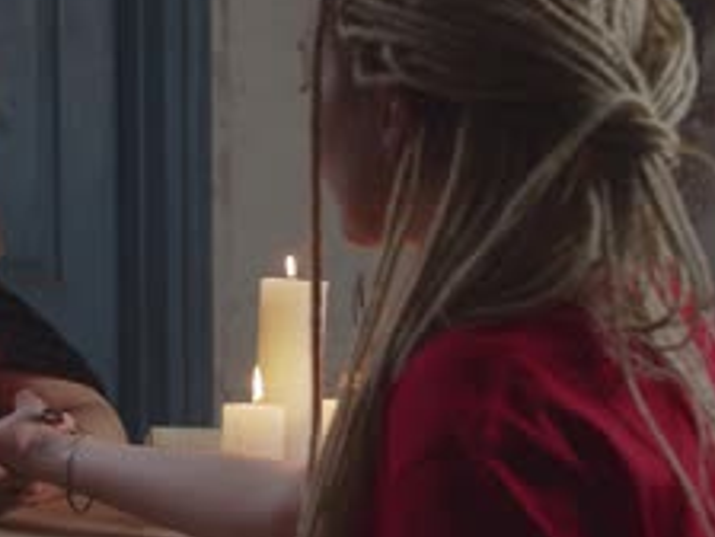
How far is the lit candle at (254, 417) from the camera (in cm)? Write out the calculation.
Endpoints: (255, 365), (255, 459)
Actual size ≈ 9.2 cm
Size in the image = 459 − 365 = 94 px
Focal length ≈ 2000 px
Depth = focal length × actual size / size in the image = 2000 × 9.2 / 94 = 195.7 cm
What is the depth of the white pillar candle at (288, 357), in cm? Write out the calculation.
Endpoints: (291, 273), (291, 460)
Actual size ≈ 19.1 cm
Size in the image = 460 − 273 = 187 px
Depth = focal length × actual size / size in the image = 2000 × 19.1 / 187 = 204.3 cm
